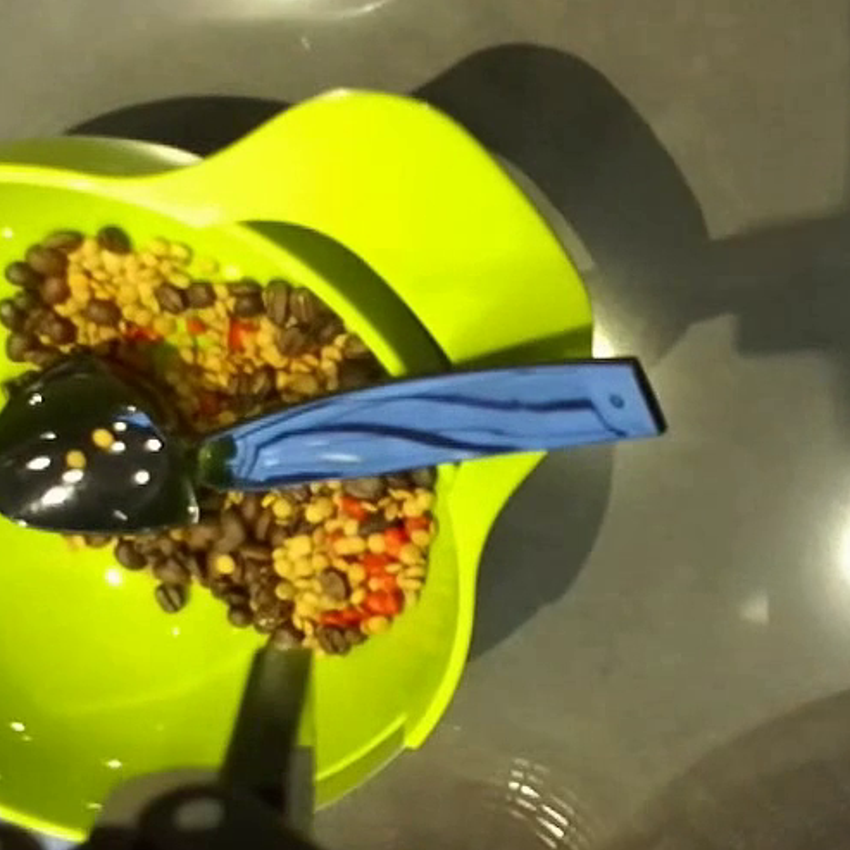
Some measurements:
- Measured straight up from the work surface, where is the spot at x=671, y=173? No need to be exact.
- 0in
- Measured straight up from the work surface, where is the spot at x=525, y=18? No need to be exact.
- 0in
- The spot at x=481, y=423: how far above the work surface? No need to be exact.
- 4in
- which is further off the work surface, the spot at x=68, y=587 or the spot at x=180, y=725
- the spot at x=180, y=725
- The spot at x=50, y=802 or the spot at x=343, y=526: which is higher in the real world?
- the spot at x=50, y=802
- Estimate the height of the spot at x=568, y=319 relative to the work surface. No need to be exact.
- 3in
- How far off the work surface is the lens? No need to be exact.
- 13in
